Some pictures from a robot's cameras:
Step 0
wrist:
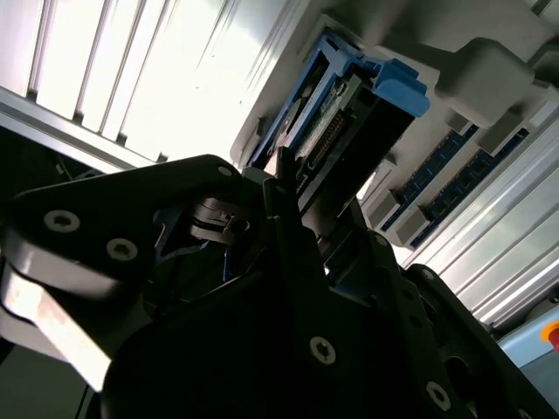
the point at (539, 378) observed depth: 43.3 cm.
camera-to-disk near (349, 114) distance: 12.6 cm.
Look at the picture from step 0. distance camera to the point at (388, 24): 25.7 cm.
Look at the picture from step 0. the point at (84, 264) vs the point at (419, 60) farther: The point at (419, 60).
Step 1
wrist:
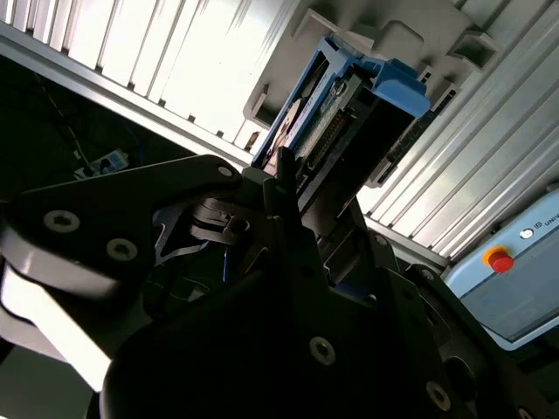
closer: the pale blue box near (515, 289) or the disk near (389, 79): The disk.
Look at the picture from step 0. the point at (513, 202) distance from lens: 34.1 cm.
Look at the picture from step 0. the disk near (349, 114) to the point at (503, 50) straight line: 7.3 cm.
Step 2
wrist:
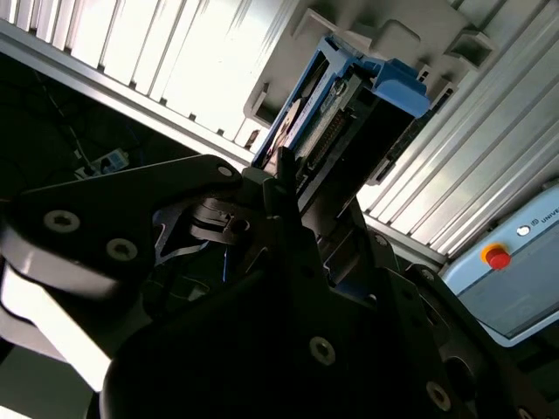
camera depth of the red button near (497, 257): 48.1 cm.
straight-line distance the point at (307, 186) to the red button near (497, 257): 45.9 cm.
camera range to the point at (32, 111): 124.5 cm.
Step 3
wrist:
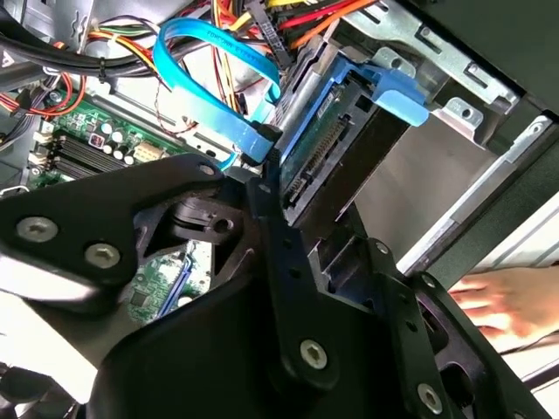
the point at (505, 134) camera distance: 12.9 cm.
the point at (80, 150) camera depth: 28.1 cm.
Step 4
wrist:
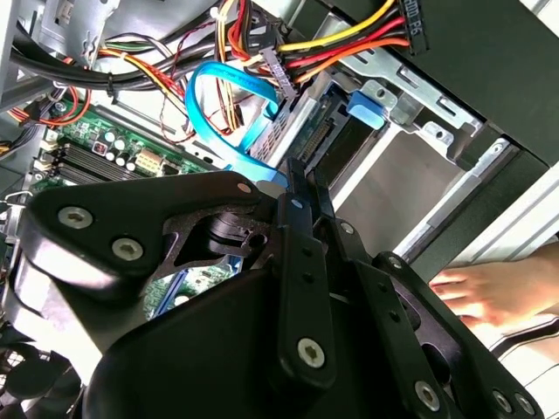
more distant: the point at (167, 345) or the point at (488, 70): The point at (488, 70).
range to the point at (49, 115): 27.8 cm.
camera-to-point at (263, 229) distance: 11.4 cm.
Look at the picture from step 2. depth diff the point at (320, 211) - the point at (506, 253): -35.2 cm.
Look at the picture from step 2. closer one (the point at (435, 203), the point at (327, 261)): The point at (327, 261).
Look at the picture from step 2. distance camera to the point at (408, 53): 26.3 cm.
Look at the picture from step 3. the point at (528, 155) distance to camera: 13.2 cm.
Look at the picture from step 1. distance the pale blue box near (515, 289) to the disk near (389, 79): 55.2 cm.
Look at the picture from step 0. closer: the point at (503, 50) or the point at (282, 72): The point at (503, 50).
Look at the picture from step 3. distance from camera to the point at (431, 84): 13.5 cm.
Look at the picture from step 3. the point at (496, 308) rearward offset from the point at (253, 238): 26.2 cm.
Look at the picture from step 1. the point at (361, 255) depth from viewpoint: 12.0 cm.
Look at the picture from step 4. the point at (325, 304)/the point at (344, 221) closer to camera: The point at (325, 304).
